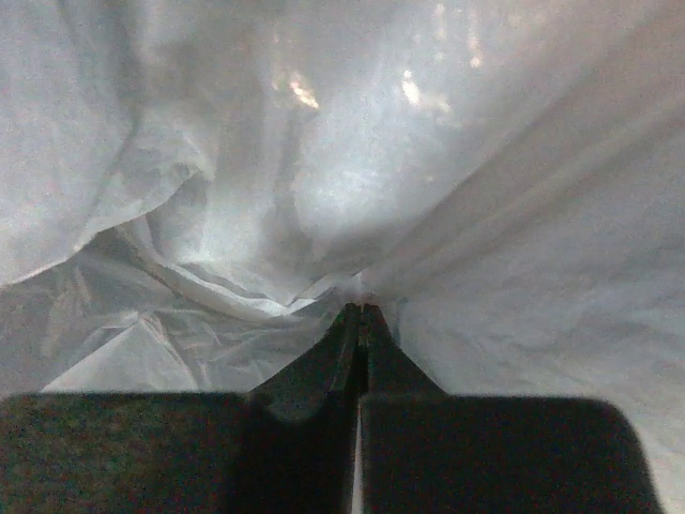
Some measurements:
Of the two, pixel (318, 345) and pixel (565, 144), the one nearest the camera is pixel (318, 345).
The straight-line distance between pixel (302, 42) and pixel (485, 66) is 2.1 inches.
Relative to the camera, pixel (349, 49) sits at a depth of 5.3 inches.
